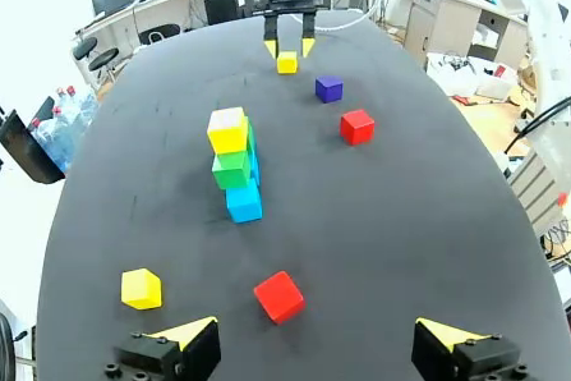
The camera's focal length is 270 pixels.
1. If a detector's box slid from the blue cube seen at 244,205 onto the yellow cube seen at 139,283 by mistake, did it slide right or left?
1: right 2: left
2
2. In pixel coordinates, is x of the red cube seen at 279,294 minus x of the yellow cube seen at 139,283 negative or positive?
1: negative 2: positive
2
